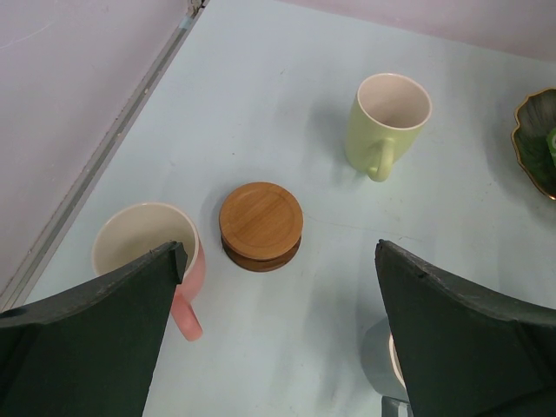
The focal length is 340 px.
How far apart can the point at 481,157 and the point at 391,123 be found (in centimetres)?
15.1

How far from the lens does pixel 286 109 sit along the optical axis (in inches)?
18.82

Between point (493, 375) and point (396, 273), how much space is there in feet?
0.183

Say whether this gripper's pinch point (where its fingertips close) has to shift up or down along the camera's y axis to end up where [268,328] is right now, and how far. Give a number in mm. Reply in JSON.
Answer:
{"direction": "down", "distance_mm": 101}

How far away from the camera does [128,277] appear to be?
0.341 feet

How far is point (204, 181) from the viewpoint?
418 millimetres

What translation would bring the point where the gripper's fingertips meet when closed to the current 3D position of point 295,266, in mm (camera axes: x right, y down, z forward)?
(18, 43, 225)

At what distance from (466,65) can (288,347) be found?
20.26 inches

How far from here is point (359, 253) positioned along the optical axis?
1.266 feet

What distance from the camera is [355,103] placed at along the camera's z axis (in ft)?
1.170

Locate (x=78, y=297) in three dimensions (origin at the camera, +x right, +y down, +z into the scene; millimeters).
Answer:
(-53, 23, 88)

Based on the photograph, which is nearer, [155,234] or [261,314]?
[155,234]

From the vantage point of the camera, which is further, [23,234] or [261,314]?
[23,234]

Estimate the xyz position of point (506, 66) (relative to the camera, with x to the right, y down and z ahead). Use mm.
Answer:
(366, -236, 547)

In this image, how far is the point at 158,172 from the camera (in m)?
0.420

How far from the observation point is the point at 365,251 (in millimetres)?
387

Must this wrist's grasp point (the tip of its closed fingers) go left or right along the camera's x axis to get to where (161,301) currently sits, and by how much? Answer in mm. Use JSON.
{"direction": "left", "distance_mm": 44}

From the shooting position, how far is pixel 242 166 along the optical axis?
43.1cm

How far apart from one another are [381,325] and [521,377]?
0.787 ft

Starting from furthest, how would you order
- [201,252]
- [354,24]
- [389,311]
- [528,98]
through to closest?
[354,24], [528,98], [201,252], [389,311]

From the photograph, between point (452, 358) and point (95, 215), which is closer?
point (452, 358)

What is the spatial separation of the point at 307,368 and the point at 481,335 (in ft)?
0.941

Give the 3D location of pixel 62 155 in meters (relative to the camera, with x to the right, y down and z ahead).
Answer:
(-0.276, -0.071, 0.426)

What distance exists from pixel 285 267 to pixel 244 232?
60 millimetres

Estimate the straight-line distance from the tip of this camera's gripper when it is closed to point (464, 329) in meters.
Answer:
0.085

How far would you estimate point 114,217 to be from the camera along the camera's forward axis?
0.274 m

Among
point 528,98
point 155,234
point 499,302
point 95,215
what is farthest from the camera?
point 528,98
